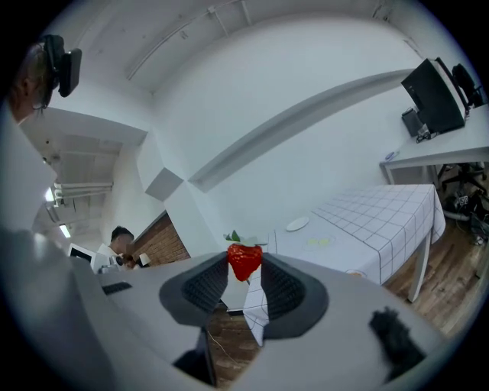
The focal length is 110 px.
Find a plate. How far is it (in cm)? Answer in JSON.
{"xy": [296, 224], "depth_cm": 69.0}
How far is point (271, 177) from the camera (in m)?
0.91
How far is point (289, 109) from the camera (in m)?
0.69
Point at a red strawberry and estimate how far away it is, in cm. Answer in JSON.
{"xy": [244, 260], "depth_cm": 10.2}
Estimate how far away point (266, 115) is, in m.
0.73
